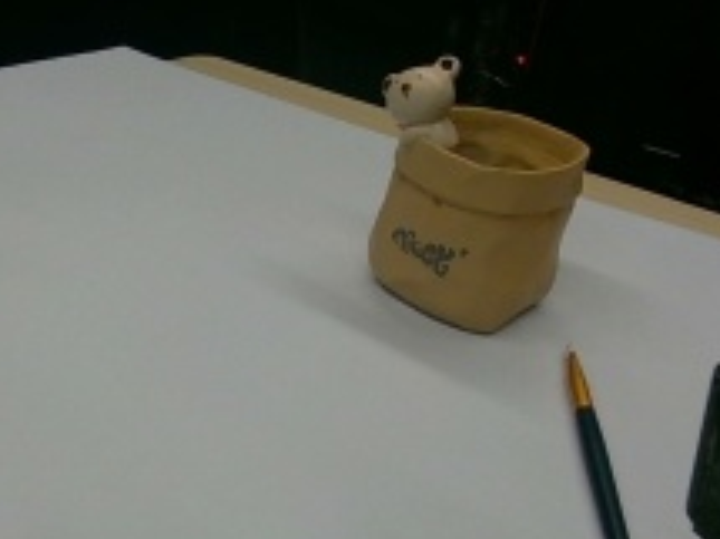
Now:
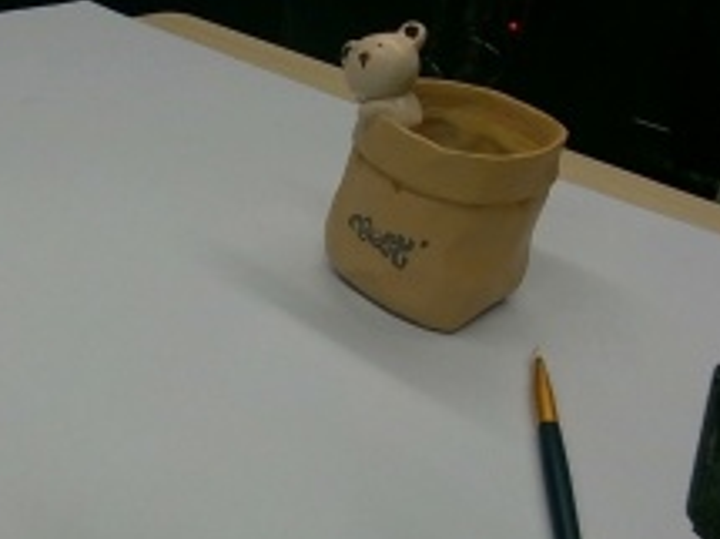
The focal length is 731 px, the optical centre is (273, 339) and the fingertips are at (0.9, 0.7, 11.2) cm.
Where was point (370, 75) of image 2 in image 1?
[411, 103]
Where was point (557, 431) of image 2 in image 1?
[593, 416]
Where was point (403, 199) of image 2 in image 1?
[443, 212]
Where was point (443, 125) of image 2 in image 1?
[475, 147]
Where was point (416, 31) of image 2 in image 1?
[451, 64]
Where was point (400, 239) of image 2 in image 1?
[440, 249]
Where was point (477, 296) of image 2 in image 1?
[512, 299]
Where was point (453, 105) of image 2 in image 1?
[483, 129]
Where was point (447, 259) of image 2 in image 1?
[484, 266]
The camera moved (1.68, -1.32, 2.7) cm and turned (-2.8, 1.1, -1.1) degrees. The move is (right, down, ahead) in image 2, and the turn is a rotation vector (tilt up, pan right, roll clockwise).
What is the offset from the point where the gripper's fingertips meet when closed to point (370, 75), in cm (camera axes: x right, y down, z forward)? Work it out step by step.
Match in image 1: (411, 103)
Lens distortion: small
Without the rotation = (411, 103) rotated by (2.8, -1.1, 1.1) degrees = (404, 66)
Parallax in x = 404 - 370 = 34 px
Pixels from centre = 404 - 273 = 131 px
Depth = (focal length * move right - pixels from centre * move ahead) / parallax = (731 * 1.68 - 131 * 2.7) / 34 = (1228.08 - 353.7) / 34 = 874.38 / 34 = 25.7 cm
Right of the camera = (x - centre x) * depth / focal length = (370 - 273) * 25.7 / 731 = 3.4 cm
Down from the camera = (y - centre y) * depth / focal length = (75 - 339) * 25.7 / 731 = -9.3 cm
Offset = (right, down, depth) - fingertips = (3.4, -9.3, 25.7) - (0.9, 0.7, 11.2) = (2.5, -10.0, 14.5) cm
Between the fingers? no
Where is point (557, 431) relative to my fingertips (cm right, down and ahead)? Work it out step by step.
Match in image 1: (593, 416)
Lens distortion: small
Without the rotation = (593, 416) rotated by (2.8, -1.1, 1.1) degrees = (574, 385)
Parallax in y = 385 - 431 = -46 px
Pixels from centre = 385 - 339 = 46 px
Depth = (focal length * move down - pixels from centre * move ahead) / parallax = (731 * (-1.32) - 46 * 2.7) / (-46) = (-964.92 - 124.2) / (-46) = -1089.12 / (-46) = 23.7 cm
Right of the camera = (x - centre x) * depth / focal length = (557 - 273) * 23.7 / 731 = 9.2 cm
Down from the camera = (y - centre y) * depth / focal length = (431 - 339) * 23.7 / 731 = 3.0 cm
Offset = (right, down, depth) - fingertips = (9.2, 3.0, 23.7) - (0.9, 0.7, 11.2) = (8.3, 2.3, 12.5) cm
Between the fingers? no
